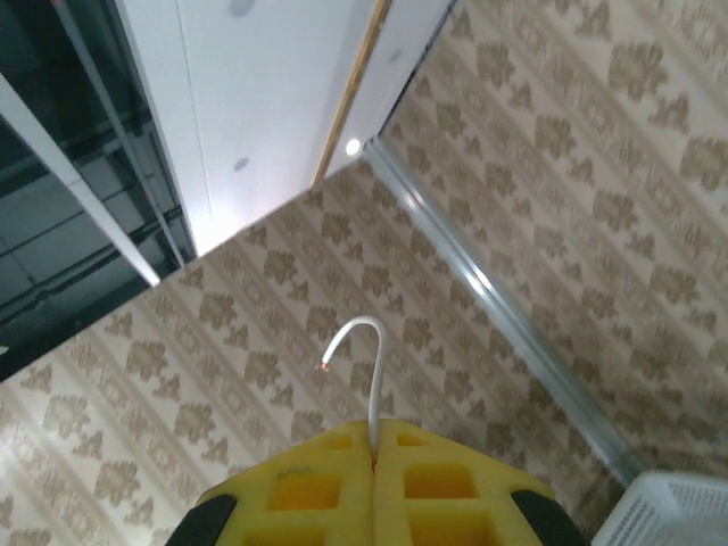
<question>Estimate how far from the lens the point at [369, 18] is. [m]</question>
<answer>2.706</answer>
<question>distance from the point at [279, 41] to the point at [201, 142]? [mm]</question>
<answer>768</answer>
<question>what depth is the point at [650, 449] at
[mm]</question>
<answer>876</answer>
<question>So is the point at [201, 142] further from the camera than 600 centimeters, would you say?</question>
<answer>nope</answer>
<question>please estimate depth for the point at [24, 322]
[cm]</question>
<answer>357.2</answer>
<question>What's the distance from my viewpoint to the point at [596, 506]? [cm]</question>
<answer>91.6</answer>
